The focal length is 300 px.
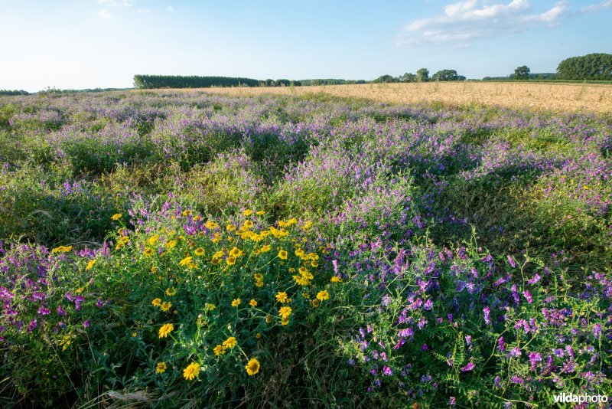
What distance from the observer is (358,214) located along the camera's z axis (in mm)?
3268

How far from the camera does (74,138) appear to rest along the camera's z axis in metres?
6.16

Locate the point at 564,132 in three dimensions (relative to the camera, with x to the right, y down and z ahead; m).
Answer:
(7.27, -2.04, 8.46)

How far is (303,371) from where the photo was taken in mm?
2092

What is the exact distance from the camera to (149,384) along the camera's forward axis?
6.46ft

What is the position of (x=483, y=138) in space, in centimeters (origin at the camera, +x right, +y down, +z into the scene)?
(496, -185, 841)

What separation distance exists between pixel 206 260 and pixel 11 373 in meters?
1.34

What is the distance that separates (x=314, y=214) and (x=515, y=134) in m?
7.92

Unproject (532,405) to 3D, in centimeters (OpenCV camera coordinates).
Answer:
(129, 115, 172)

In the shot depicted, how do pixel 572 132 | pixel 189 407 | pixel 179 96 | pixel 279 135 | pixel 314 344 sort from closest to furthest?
1. pixel 189 407
2. pixel 314 344
3. pixel 279 135
4. pixel 572 132
5. pixel 179 96

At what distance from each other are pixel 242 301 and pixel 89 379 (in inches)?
40.0

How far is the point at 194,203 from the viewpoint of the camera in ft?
12.8

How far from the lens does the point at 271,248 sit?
95.6 inches

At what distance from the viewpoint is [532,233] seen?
393 cm

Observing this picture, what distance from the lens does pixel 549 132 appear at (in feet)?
27.0

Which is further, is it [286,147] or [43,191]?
[286,147]

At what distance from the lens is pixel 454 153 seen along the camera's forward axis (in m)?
5.88

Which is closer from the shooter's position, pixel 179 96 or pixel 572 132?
pixel 572 132

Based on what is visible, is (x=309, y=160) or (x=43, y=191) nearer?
(x=43, y=191)

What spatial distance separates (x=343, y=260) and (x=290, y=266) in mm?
468

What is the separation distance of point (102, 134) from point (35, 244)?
13.8ft

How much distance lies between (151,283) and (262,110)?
8820mm

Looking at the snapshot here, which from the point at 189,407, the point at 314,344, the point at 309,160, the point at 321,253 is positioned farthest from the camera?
the point at 309,160
